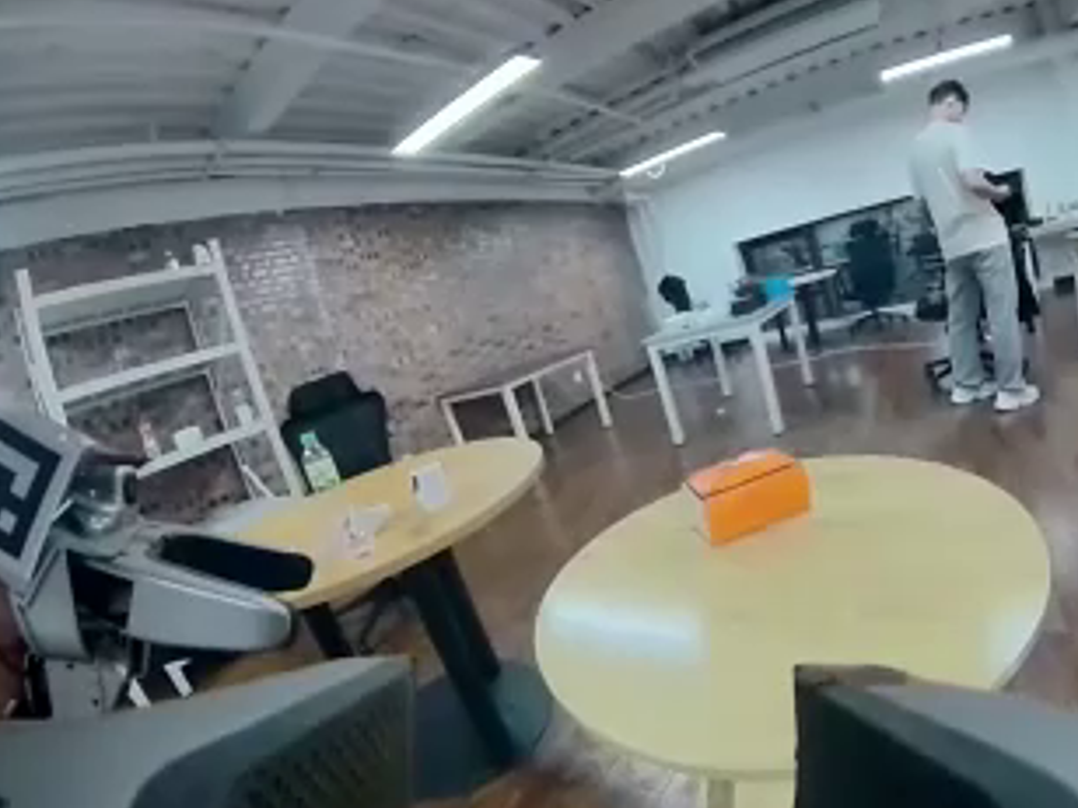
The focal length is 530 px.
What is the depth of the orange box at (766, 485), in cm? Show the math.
Real span: about 14.5 cm
Opposite edges: (702, 513), (802, 470)
Span in pixels = sqrt((802 - 702)^2 + (513 - 470)^2) = 109 px
Depth = focal length * real span / span in pixels = 530 * 14.5 / 109 = 70.5 cm
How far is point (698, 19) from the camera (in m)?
3.358
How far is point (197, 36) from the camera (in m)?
1.885
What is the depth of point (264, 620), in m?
0.209
